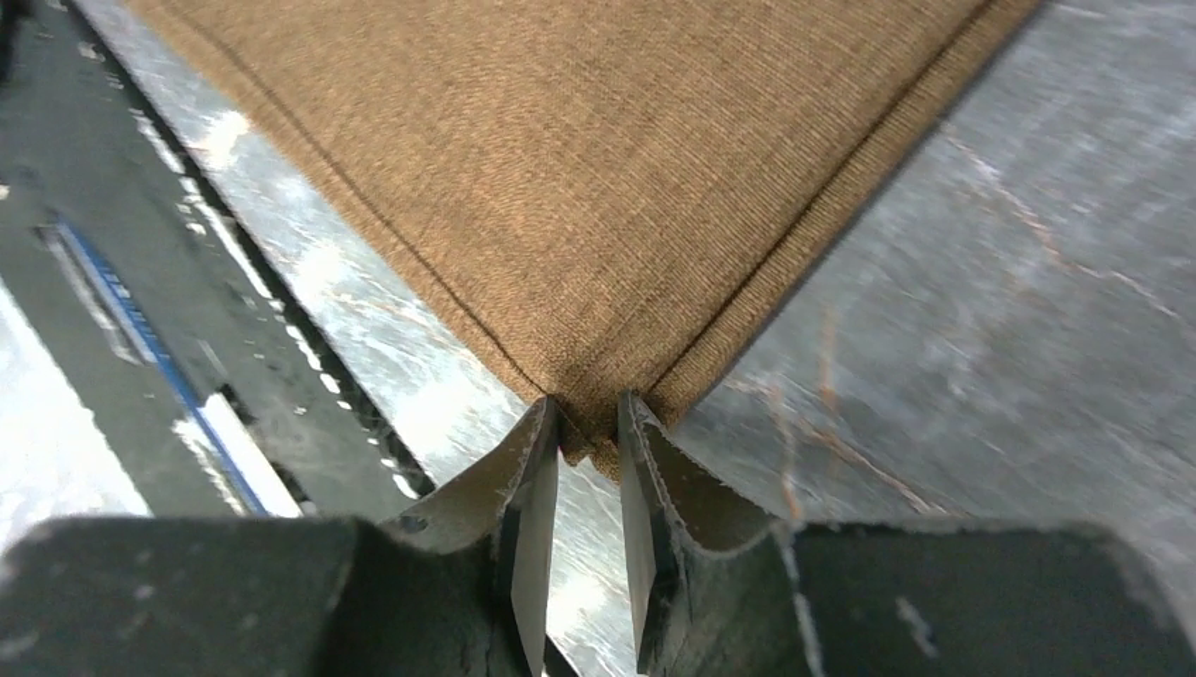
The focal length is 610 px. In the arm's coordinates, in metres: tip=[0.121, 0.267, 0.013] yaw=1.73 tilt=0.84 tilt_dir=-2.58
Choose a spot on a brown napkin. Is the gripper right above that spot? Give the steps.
Brown napkin: pixel (600, 162)
Where the gripper would land: (588, 409)
Error right in the picture ≈ 0.003 m
Error up in the picture ≈ 0.058 m
Picture right, in the arm's axes = (cos(yaw), sin(yaw)) = (cos(1.73), sin(1.73)) = (-0.159, 0.987)
Picture up, in the arm's axes = (-sin(yaw), cos(yaw)) = (-0.987, -0.159)
Move = error right · picture right + error up · picture up = 0.003 · (-0.159, 0.987) + 0.058 · (-0.987, -0.159) = (-0.058, -0.006) m
Target = tip + move = (0.121, 0.267) + (-0.058, -0.006) = (0.063, 0.261) m
Distance to move = √((-0.058)² + (-0.006)²) = 0.058 m
Lined up (within 0.02 m)? 0.058 ≥ 0.02, so no
